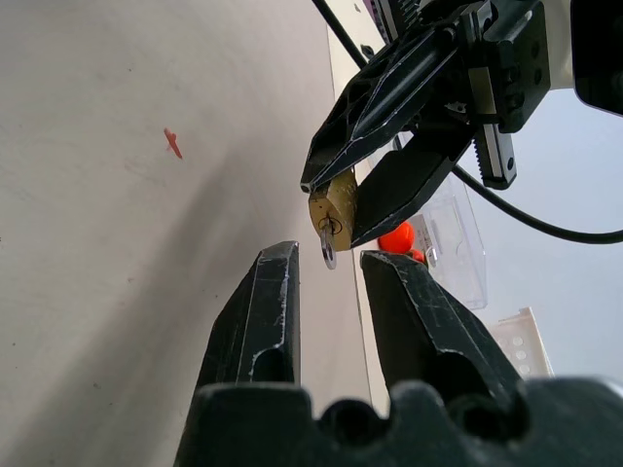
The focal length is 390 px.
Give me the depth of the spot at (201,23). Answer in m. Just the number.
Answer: 0.234
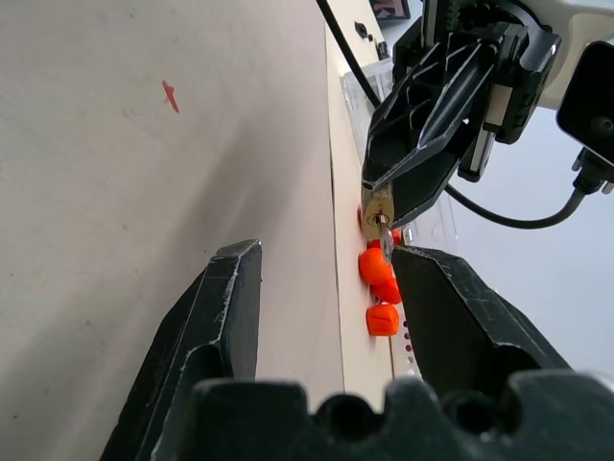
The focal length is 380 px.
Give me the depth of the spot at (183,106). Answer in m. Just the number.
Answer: 0.172
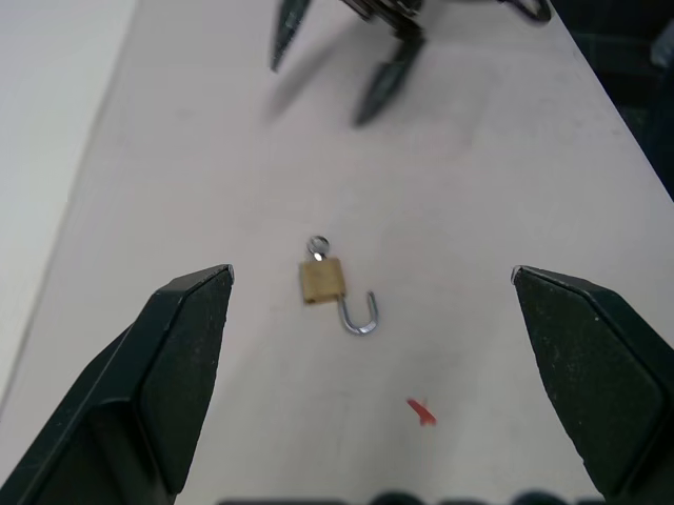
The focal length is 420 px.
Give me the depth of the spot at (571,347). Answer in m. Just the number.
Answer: 0.080
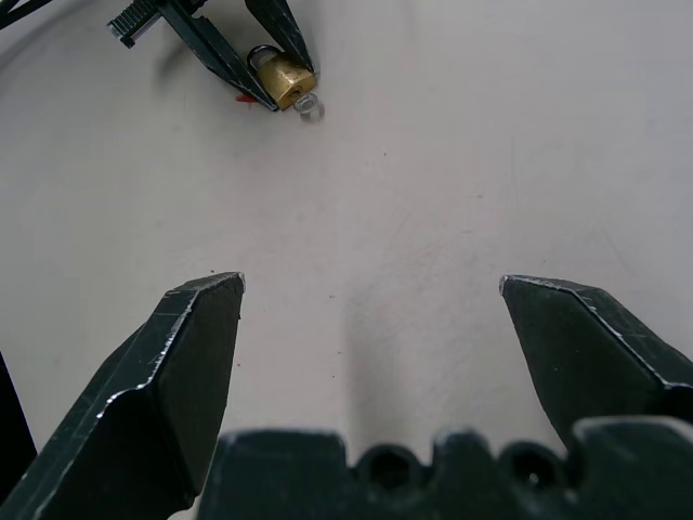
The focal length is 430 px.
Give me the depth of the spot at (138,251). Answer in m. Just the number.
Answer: 0.194
